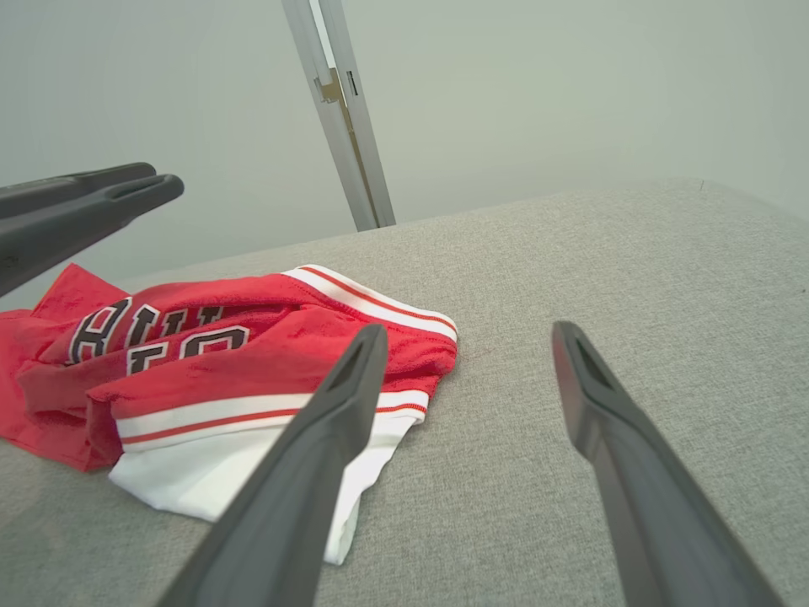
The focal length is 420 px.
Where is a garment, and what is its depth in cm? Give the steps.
Position in the image: (153, 382)
Endpoints: (140, 498), (227, 280)
Apparent size = sqrt((227 - 140)^2 + (498 - 280)^2) = 235 px
Real size: about 12.1 cm
Depth = focal length * real size / apparent size = 420 * 12.1 / 235 = 21.6 cm
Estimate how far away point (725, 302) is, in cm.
27.3
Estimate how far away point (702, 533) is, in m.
0.061
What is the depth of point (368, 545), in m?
0.182
